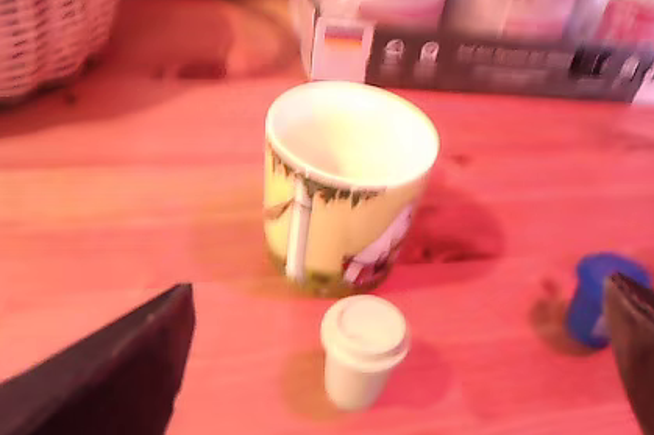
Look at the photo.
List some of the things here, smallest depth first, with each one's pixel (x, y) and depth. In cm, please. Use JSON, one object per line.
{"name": "white cup", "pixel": [364, 337], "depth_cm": 28.3}
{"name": "blue plastic cap", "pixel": [586, 317], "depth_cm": 34.3}
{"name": "yellow paper cup", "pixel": [348, 166], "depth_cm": 38.3}

